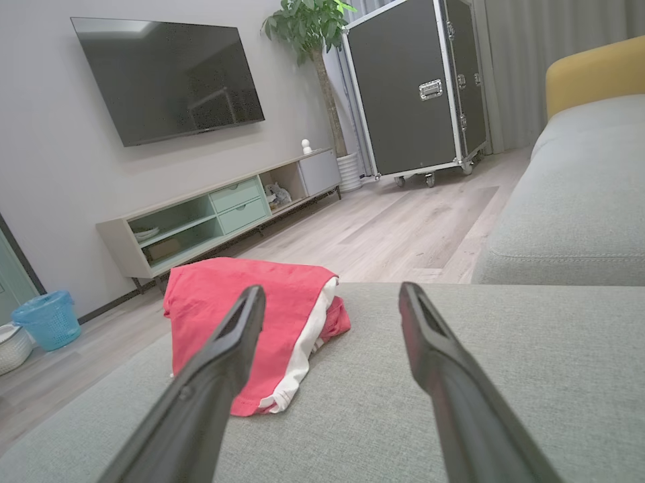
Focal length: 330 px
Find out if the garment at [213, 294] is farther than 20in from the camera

No

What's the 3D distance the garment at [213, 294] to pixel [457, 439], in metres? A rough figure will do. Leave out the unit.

0.35

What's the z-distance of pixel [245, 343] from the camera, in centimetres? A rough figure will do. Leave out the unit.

9

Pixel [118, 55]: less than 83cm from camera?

No

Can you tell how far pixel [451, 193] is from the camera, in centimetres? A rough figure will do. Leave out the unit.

228

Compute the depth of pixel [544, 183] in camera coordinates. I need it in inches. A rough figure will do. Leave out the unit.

30

